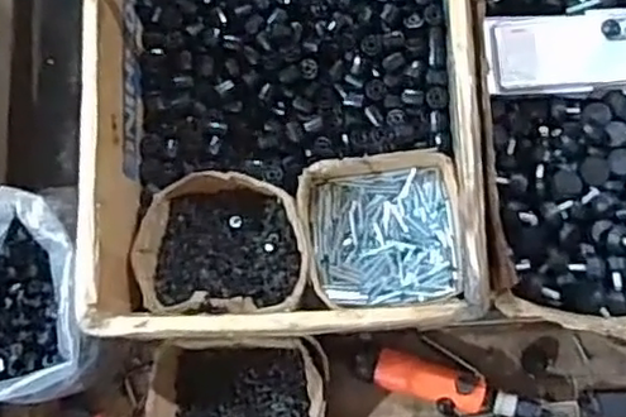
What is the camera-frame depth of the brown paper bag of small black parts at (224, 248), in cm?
79.3
